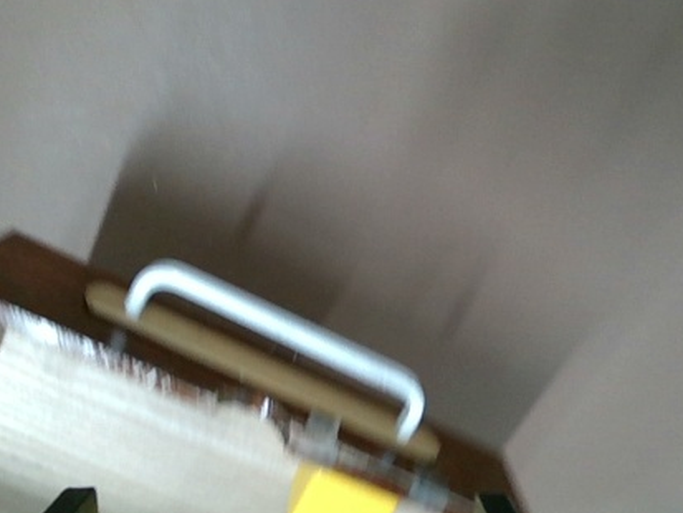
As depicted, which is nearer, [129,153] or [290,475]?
[290,475]

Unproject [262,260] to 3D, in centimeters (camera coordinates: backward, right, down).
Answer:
(-46.7, -5.8, 0.3)

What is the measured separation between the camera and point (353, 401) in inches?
13.78

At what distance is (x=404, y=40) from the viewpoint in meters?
0.412

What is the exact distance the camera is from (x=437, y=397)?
0.503m

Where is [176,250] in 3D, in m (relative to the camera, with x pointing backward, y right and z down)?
(-0.466, -0.121, -0.004)

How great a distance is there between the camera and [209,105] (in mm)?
430

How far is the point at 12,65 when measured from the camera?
42.3 cm

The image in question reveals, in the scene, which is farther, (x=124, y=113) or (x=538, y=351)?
(x=538, y=351)

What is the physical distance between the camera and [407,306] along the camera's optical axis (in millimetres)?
477

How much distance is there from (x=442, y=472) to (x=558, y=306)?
193mm

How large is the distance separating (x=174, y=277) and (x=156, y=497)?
169 millimetres

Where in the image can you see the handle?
(283, 341)

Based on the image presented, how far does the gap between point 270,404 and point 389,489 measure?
0.236 ft

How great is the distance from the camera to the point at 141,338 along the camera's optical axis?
310mm

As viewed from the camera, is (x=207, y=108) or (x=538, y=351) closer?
(x=207, y=108)

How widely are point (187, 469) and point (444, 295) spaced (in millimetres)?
215

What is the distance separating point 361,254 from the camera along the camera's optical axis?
0.463 meters
